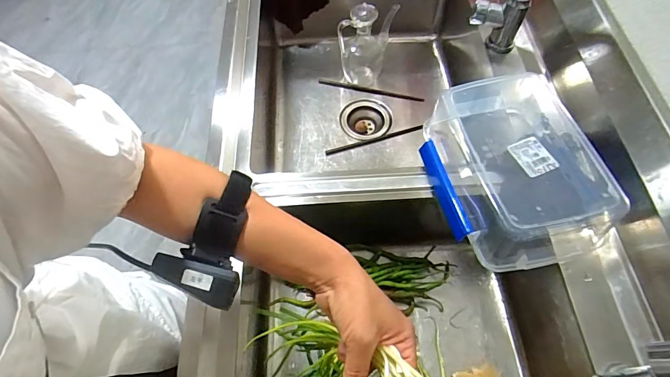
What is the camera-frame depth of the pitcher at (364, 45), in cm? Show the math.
Opposite edges: (372, 4), (348, 82)
Real size parallel to the image plane ≈ 17.6 cm
Apparent size = sqrt((372 - 348)^2 + (82 - 4)^2) = 82 px
Focal length ≈ 390 px
Distance from the camera = focal length * real size / apparent size = 390 * 17.6 / 82 = 83.7 cm
